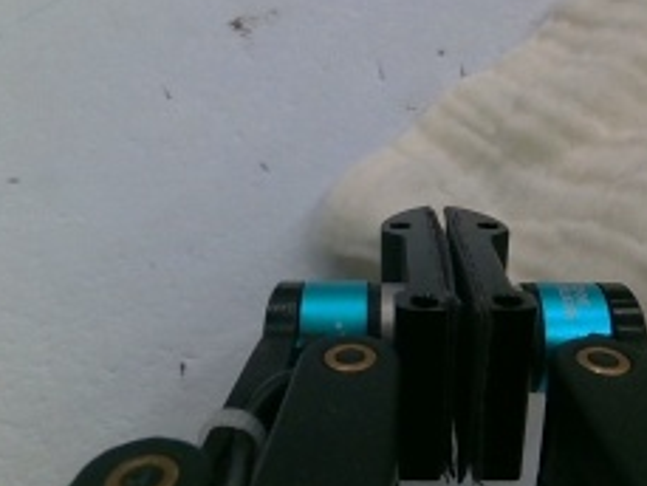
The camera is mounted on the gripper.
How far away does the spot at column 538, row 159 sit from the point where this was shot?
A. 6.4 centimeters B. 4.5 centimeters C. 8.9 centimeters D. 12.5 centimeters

D. 12.5 centimeters

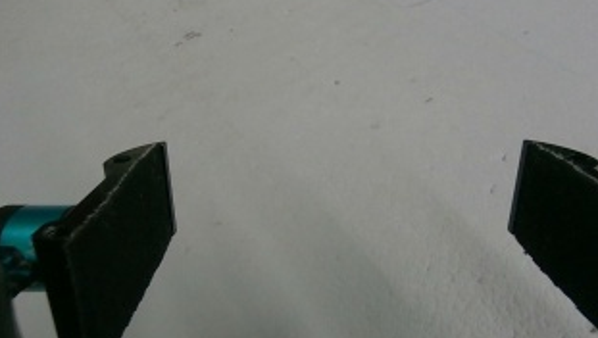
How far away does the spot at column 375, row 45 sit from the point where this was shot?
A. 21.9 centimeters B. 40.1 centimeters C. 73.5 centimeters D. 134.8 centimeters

A. 21.9 centimeters

